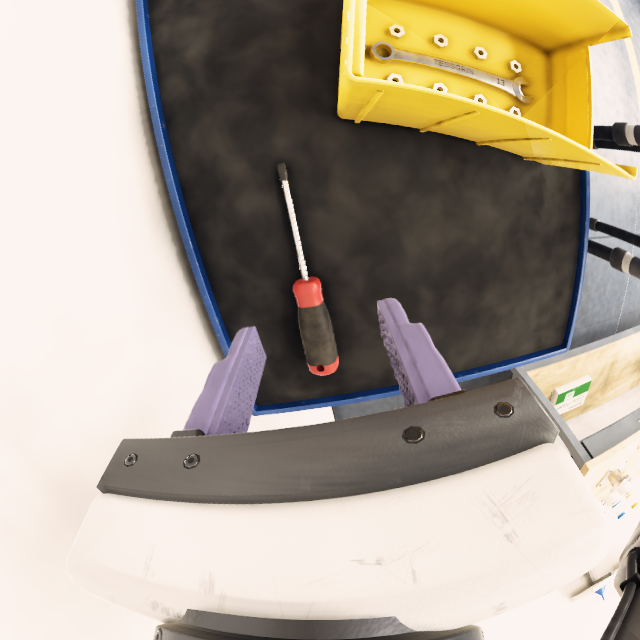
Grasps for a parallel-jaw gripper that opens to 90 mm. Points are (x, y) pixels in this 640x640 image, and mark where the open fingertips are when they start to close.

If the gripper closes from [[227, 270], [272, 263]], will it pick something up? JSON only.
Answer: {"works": false, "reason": "misses"}

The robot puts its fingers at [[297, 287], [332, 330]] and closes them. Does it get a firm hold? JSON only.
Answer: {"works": false, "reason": "too_narrow"}

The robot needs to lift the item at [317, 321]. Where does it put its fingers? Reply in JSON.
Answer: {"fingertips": [[281, 275], [329, 267]]}

